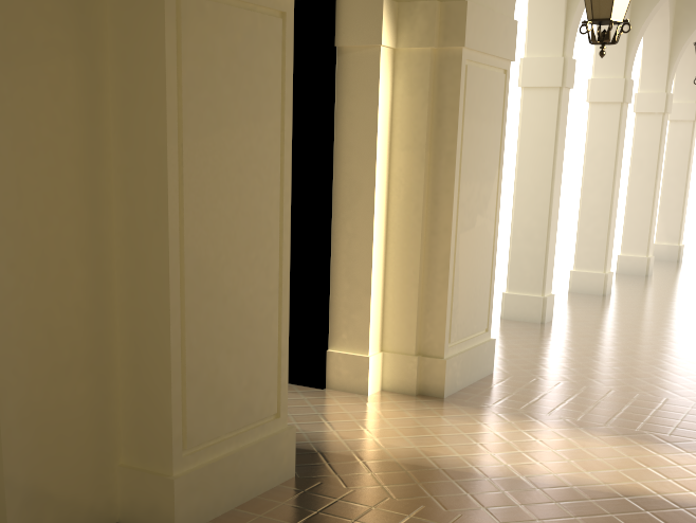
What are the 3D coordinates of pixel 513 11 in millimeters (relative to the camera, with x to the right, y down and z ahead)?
(1816, -2705, 10695)

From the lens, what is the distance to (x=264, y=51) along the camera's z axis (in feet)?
21.7

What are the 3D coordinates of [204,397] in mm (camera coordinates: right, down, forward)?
(-981, 926, 6271)

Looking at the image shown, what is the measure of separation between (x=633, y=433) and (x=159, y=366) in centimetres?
498

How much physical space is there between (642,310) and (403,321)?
783cm

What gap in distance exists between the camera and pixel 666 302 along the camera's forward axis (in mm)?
17459

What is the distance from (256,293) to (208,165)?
105 centimetres

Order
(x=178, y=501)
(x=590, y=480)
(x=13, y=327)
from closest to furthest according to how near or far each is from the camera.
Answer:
(x=13, y=327) < (x=178, y=501) < (x=590, y=480)

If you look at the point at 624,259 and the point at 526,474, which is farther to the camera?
the point at 624,259

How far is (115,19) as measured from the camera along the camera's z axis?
19.3 feet

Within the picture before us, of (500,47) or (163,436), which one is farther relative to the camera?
(500,47)

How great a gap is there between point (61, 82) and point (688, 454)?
6.07m

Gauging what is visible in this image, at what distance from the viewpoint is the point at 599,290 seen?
1808 centimetres

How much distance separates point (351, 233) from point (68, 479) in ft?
15.7

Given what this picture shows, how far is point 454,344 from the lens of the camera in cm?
1022

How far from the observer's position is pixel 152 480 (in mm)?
6048

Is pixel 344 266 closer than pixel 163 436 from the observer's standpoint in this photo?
No

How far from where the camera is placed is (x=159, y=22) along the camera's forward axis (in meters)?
5.73

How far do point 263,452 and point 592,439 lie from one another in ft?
11.1

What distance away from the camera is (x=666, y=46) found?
68.1ft

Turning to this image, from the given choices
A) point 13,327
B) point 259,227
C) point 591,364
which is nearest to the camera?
point 13,327

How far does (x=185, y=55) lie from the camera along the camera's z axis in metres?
5.89

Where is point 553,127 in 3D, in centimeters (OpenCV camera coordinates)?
(311, -198, 1446)
